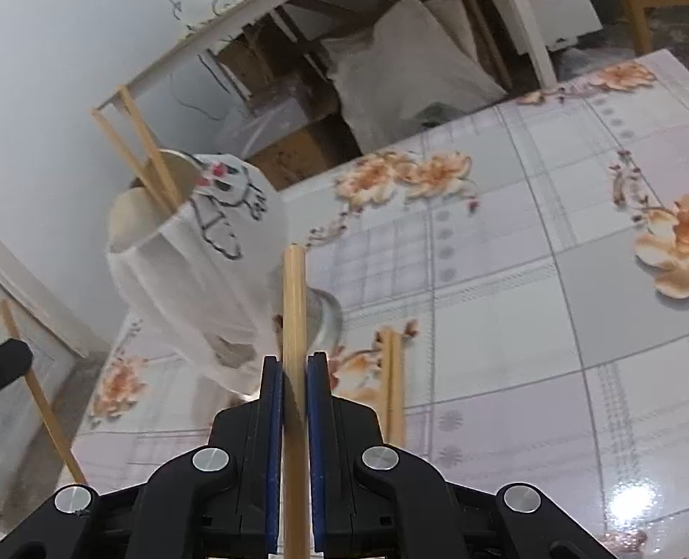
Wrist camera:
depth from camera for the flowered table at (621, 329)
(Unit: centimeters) 23.9 centimeters, roughly.
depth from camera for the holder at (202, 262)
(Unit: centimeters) 26.4 centimeters, roughly.
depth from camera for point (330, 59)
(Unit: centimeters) 138.5 centimeters, roughly.
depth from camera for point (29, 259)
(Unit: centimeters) 133.7 centimeters, roughly.
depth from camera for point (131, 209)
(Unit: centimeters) 30.9 centimeters, roughly.
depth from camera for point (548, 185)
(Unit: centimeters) 35.6 centimeters, roughly.
